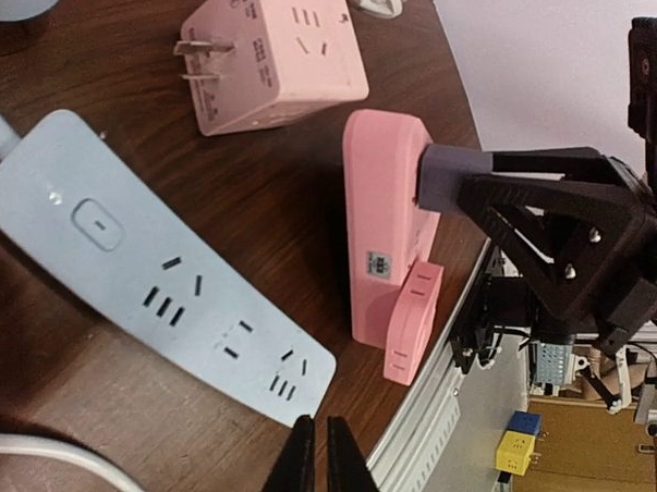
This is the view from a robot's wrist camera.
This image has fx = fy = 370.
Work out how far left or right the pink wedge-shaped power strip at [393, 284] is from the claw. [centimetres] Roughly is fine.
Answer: Roughly 4 centimetres to the right.
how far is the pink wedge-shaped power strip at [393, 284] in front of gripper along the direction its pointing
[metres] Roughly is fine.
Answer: 0.10 metres from the fingertips.
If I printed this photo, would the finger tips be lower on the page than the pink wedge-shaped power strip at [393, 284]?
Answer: Yes.
